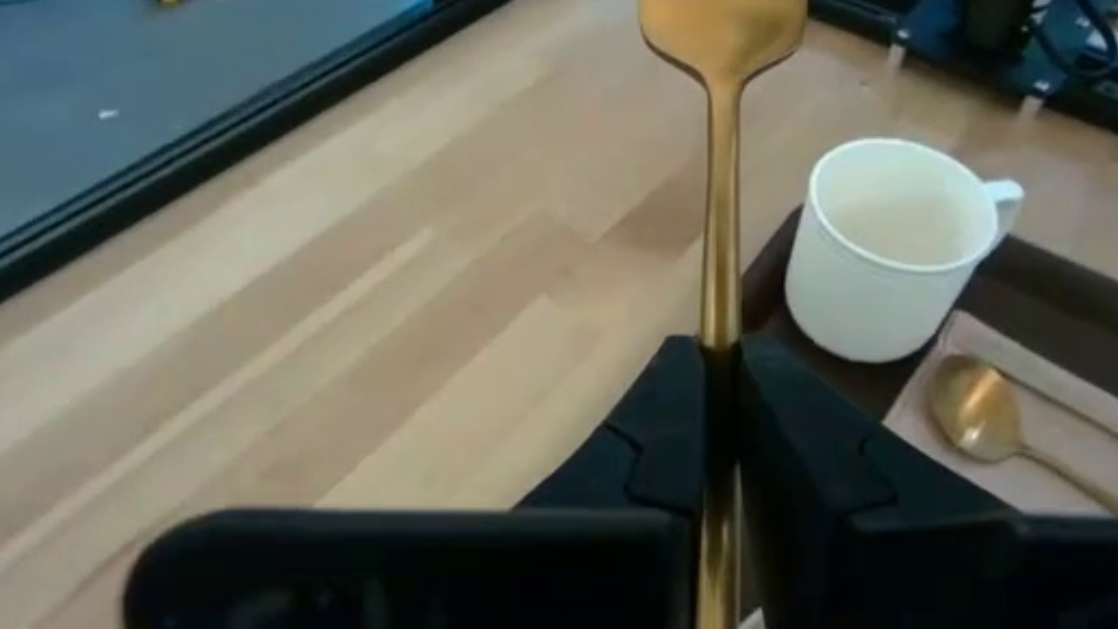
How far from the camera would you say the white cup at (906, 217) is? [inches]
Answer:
14.2 inches or so.
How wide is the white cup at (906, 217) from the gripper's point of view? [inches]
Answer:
3.0 inches wide.
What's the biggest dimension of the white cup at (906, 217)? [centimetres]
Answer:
It measures roughly 11.3 centimetres.
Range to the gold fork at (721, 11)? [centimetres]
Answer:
Looks like 11.9 centimetres.
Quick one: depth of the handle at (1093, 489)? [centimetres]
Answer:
31.9 centimetres from the camera.
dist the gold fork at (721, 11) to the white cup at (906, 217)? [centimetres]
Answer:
Estimated: 27.5 centimetres.
